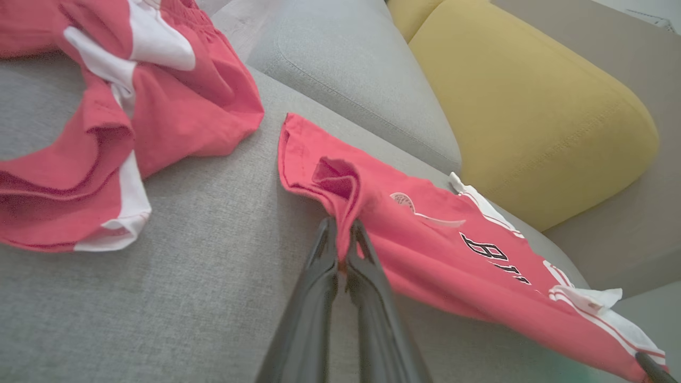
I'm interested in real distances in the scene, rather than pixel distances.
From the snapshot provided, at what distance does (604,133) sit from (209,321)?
2.477 ft

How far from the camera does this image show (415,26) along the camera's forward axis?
1380mm

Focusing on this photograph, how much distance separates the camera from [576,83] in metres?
0.561

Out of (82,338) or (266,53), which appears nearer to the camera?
(82,338)

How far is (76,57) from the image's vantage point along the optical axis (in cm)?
12.6

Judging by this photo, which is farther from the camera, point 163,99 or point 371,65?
point 371,65

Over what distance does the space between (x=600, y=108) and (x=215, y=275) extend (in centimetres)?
75.0

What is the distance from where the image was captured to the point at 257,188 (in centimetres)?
19.8

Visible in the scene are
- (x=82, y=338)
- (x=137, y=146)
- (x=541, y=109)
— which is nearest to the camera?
(x=82, y=338)

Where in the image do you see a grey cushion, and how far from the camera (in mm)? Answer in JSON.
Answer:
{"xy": [351, 91], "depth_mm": 519}

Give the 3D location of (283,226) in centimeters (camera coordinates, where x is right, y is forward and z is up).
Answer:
(-4.2, 19.0, -1.7)

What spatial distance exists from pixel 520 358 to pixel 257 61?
1.938 ft

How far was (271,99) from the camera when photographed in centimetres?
29.3

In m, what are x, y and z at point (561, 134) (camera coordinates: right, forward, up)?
(0.480, 0.548, 0.148)

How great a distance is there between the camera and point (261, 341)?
142mm

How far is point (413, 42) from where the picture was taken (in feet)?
4.328

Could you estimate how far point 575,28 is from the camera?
92.1 cm

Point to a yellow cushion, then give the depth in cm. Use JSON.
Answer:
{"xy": [532, 106], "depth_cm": 61.7}

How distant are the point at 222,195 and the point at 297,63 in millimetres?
394
